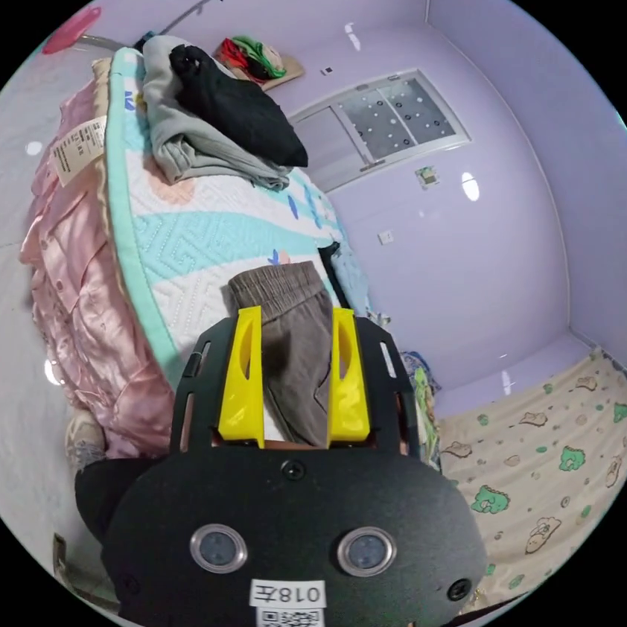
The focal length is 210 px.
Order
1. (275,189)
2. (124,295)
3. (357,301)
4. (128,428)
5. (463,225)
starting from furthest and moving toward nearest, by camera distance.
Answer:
(463,225) > (357,301) > (275,189) > (128,428) > (124,295)

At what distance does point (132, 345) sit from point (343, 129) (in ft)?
8.159

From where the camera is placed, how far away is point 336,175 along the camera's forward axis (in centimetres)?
182.2

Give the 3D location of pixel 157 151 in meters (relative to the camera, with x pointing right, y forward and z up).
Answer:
(-0.170, 0.145, 0.179)

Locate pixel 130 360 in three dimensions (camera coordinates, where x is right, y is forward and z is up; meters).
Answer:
(-0.207, 0.177, -0.056)

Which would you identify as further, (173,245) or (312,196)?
(312,196)

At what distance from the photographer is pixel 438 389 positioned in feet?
6.965

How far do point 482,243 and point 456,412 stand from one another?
175.3 cm

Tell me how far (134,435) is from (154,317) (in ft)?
0.615

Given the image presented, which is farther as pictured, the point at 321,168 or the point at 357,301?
the point at 321,168

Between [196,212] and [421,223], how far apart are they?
208.1 cm

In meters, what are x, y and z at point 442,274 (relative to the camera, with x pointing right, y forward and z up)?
(1.299, 1.851, 0.380)

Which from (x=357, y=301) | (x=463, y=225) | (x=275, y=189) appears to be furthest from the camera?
(x=463, y=225)

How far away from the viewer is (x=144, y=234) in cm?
15.8

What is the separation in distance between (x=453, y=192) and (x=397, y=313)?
137.3cm

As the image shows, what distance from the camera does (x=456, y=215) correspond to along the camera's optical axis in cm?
164.2

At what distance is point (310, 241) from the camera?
73.0 cm

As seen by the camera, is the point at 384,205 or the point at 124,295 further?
the point at 384,205

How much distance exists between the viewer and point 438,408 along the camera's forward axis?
197.5 centimetres

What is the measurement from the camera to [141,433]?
0.189m

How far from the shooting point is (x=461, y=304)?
74.45 inches

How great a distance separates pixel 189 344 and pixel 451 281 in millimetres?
2283

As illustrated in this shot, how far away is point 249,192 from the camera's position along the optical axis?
0.352 m
